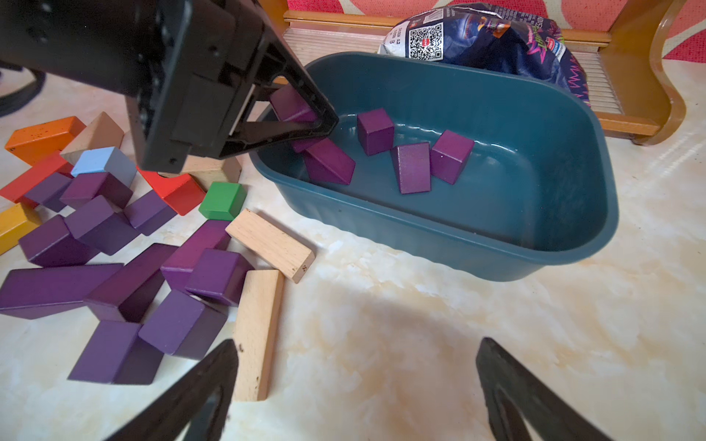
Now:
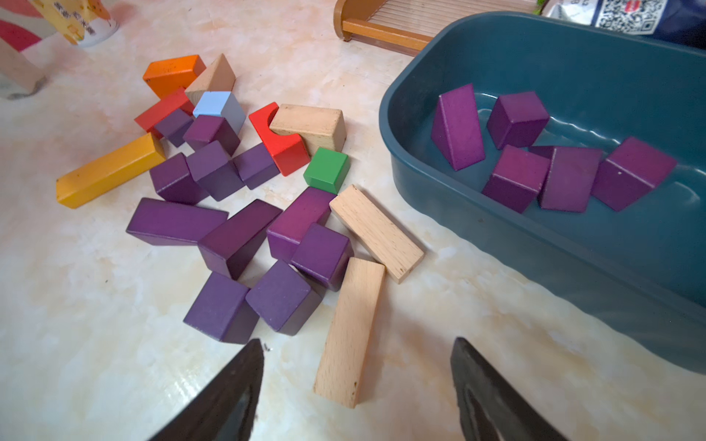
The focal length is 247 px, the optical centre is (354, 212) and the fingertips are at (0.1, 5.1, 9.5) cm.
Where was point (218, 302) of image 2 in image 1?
[107, 347]
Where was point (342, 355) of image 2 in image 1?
[243, 357]
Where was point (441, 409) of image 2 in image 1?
[339, 376]
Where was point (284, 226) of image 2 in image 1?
[178, 260]
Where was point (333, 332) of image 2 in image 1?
[235, 340]
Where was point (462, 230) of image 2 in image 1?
[342, 225]
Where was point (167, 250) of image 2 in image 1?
[50, 319]
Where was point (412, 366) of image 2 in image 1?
[312, 349]
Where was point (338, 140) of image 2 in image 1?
[230, 173]
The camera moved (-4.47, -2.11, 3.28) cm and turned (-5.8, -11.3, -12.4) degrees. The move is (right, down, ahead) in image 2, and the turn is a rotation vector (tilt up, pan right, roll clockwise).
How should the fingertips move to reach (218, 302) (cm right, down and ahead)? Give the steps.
In image 1: (107, 347)
Lens distortion: small
With the camera's turn undone = (107, 347) rotated by (5.8, 11.3, 12.4) degrees = (180, 258)
Disparity in y = 258 - 302 = -44 px
Pixels from centre = 258 - 212 = 46 px
Depth = (focal length · move down - pixels from centre · move ahead) / disparity = (247 · (-2.11) - 46 · 3.28) / (-44) = (-521.17 - 150.88) / (-44) = -672.05 / (-44) = 15.3 cm
Right of the camera ≈ -8.5 cm
Down from the camera ≈ 5.2 cm
Offset = (right, down, depth) - fingertips = (-8.5, 5.2, 15.3) - (0.1, 5.1, 9.5) = (-8.6, 0.1, 5.8) cm
Would the fingertips close on that exact spot? no
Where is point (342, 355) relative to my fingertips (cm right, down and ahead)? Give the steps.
In image 1: (243, 357)
Lens distortion: small
With the camera's turn undone = (243, 357) rotated by (5.8, 11.3, 12.4) degrees = (279, 298)
Disparity in x = 279 - 342 = -63 px
Pixels from centre = 279 - 354 = -75 px
Depth = (focal length · move right - pixels from centre · move ahead) / disparity = (247 · (-4.47) - (-75) · 3.28) / (-63) = (-1104.09 - (-246)) / (-63) = -858.09 / (-63) = 13.6 cm
Right of the camera ≈ -0.7 cm
Down from the camera ≈ 7.4 cm
Offset = (right, down, depth) - fingertips = (-0.7, 7.4, 13.6) - (0.1, 5.1, 9.5) = (-0.8, 2.3, 4.1) cm
Would the fingertips close on that exact spot? no
